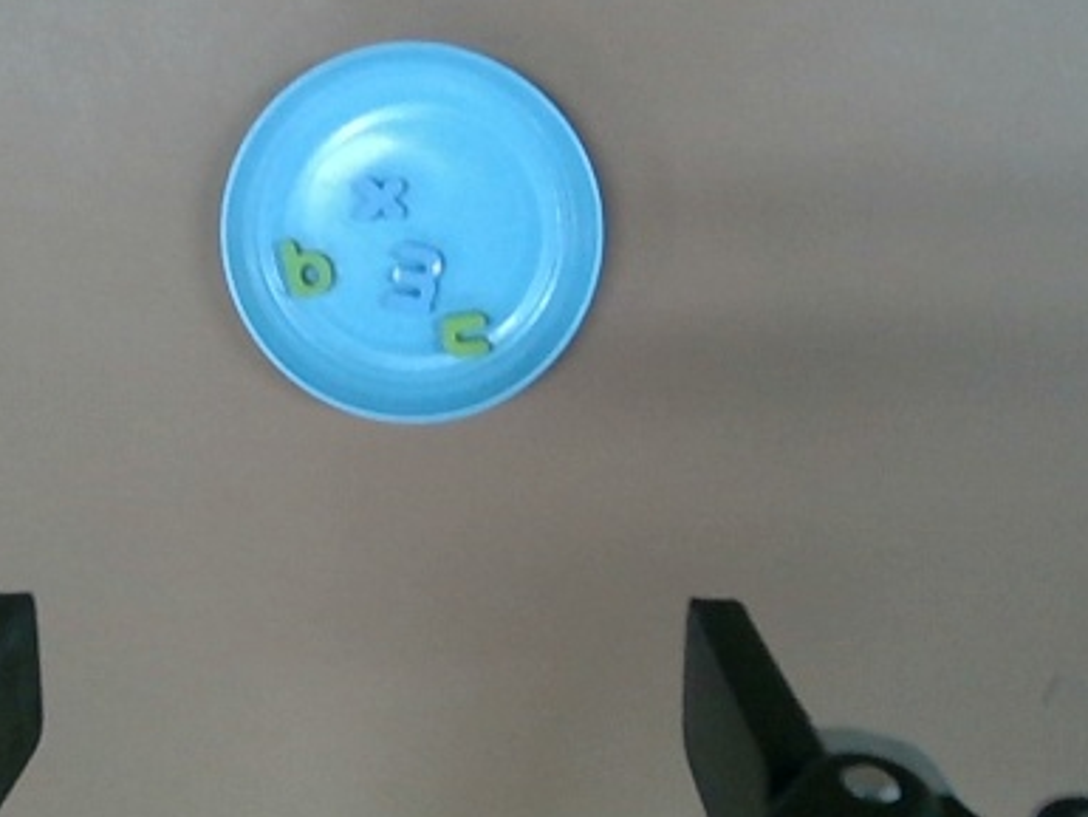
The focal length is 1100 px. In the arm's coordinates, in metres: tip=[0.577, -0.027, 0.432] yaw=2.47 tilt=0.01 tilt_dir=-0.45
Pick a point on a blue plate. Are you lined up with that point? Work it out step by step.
Blue plate: pixel (411, 213)
Going straight down, the gripper lands at: (421, 289)
Offset right in the image ≈ -0.005 m
Offset up in the image ≈ 0.041 m
Image right, in the arm's axes = (cos(yaw), sin(yaw)) = (cos(2.47), sin(2.47)) = (-0.783, 0.622)
Image up, in the arm's axes = (-sin(yaw), cos(yaw)) = (-0.622, -0.783)
Move = offset right · image right + offset up · image up = -0.005 · (-0.783, 0.622) + 0.041 · (-0.622, -0.783) = (-0.022, -0.035) m
New position = tip + move = (0.577, -0.027) + (-0.022, -0.035) = (0.555, -0.062) m
Length of the move = √((-0.022)² + (-0.035)²) = 0.041 m
Lined up (within 0.02 m)? 0.041 ≥ 0.02, so no
